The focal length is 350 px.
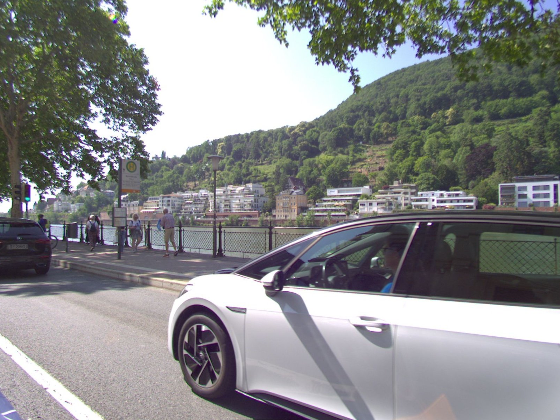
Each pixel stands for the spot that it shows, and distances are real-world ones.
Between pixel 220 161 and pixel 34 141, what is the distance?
1948 centimetres

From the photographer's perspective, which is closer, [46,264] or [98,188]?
[46,264]

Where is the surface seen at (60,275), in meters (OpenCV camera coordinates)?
(-6.67, 1.93, 10.24)

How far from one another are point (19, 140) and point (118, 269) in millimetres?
14618

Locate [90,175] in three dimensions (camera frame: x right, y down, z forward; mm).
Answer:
(-11907, -2118, 21316)

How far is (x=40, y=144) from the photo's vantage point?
79.1 ft

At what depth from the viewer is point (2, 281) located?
8.40 m

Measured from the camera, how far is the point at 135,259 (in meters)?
13.3

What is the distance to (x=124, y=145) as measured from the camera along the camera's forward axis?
74.0ft

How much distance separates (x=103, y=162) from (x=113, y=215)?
1291cm

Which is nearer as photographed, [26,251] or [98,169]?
[26,251]

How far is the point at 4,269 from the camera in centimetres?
775

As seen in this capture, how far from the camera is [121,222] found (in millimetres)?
11791

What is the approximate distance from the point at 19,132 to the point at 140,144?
733 centimetres

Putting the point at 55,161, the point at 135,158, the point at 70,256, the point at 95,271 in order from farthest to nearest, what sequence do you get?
the point at 55,161
the point at 135,158
the point at 70,256
the point at 95,271

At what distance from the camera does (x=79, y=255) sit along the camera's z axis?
15.0 metres

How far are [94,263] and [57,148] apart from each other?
647 inches

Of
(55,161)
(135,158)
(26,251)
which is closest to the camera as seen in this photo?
(26,251)

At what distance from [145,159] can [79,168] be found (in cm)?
405

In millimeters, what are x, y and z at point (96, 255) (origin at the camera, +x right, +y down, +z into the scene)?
(-8103, 1966, 14978)

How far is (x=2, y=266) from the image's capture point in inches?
303

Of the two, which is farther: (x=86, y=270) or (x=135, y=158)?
(x=135, y=158)

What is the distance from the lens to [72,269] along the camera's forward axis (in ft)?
34.5
